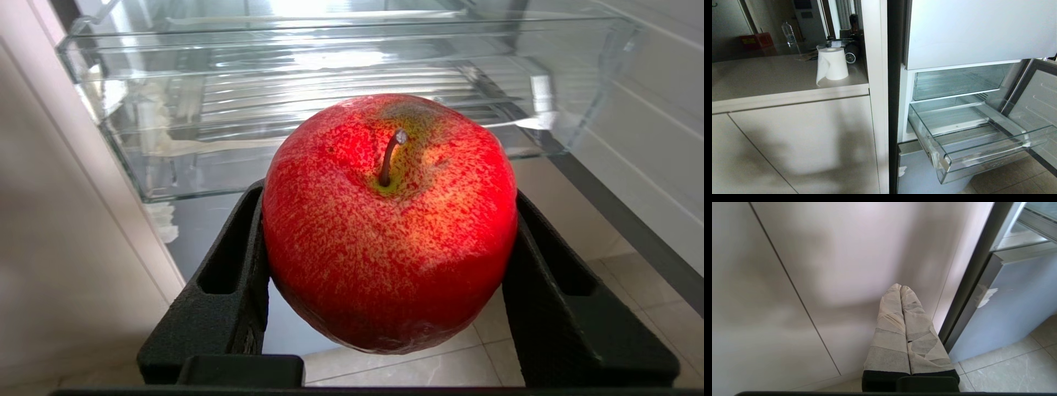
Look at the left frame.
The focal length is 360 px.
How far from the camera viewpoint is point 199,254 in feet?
2.105

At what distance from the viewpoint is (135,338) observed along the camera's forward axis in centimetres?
91.6
